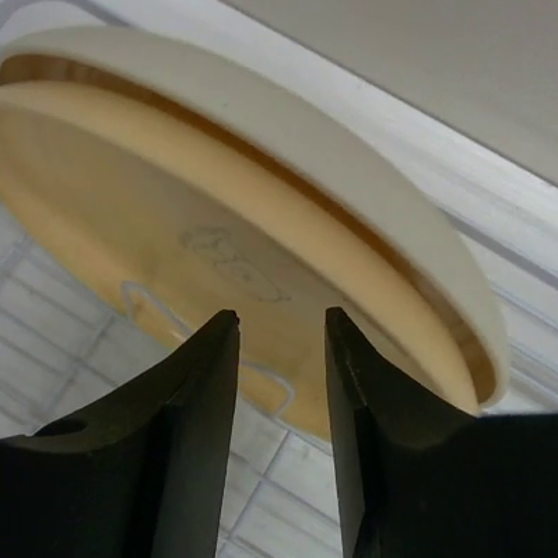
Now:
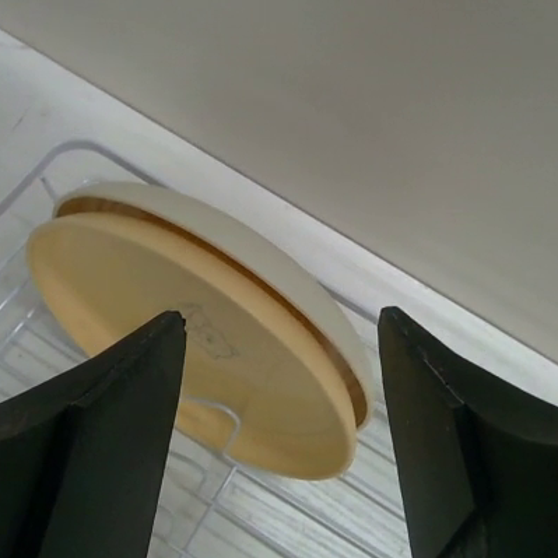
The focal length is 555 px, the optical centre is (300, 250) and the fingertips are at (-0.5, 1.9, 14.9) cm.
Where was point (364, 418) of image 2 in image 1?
[493, 391]
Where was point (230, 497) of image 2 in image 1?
[285, 465]
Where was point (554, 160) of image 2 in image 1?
out of view
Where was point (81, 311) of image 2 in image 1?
[75, 236]
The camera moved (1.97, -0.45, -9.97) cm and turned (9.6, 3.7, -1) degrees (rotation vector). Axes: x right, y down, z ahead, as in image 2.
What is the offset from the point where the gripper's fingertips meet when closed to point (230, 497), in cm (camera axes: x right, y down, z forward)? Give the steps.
Same point in image 1: (285, 465)
Lens distortion: small
Without the rotation = (285, 465) rotated by (-9.6, -3.7, 1) degrees = (241, 581)
Disparity in y = 581 − 497 = 84 px
Pixels from centre = 581 − 250 = 331 px
Depth = (focal length × move down − pixels from centre × move ahead) ÷ disparity = (555 × (-0.45) − 331 × (-9.97)) ÷ 84 = (-249.75 − (-3300.07)) ÷ 84 = 3050.32 ÷ 84 = 36.3 cm
Right of the camera ≈ -4.7 cm
Down from the camera ≈ 16.3 cm
From the fingertips = (right, down, depth) − fingertips = (-4.7, 16.3, 36.3) − (-0.5, 1.9, 14.9) = (-4.2, 14.4, 21.4) cm
Between the fingers? no
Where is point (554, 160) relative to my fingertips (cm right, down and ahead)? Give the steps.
Same point in image 1: out of view, so can't triangulate
Depth ≈ 30.1 cm
Right of the camera = (x − centre x) × depth ÷ focal length = (554 − 300) × 30.1 ÷ 555 = 13.8 cm
Down from the camera = (y − centre y) × depth ÷ focal length = (160 − 250) × 30.1 ÷ 555 = -4.9 cm
From the fingertips = (right, down, depth) − fingertips = (13.8, -4.9, 30.1) − (-0.5, 1.9, 14.9) = (14.3, -6.8, 15.2) cm
Between the fingers? no
